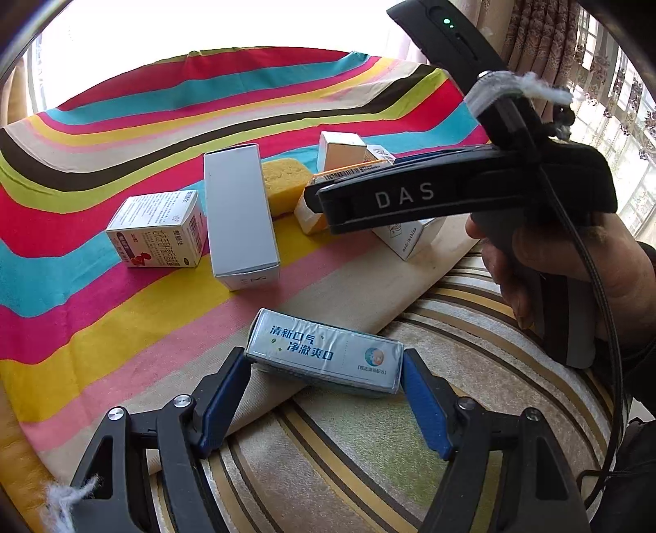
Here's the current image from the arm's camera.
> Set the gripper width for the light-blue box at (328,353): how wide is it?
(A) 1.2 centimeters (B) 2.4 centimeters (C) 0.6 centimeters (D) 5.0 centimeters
B
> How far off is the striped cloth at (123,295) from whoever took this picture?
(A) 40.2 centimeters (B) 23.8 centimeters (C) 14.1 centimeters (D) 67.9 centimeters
C
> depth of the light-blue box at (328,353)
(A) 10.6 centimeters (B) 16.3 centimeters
A
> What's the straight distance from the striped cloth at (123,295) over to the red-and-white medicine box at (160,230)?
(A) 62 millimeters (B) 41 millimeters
A
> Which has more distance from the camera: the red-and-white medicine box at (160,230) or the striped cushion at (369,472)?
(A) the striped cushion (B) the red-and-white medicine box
B
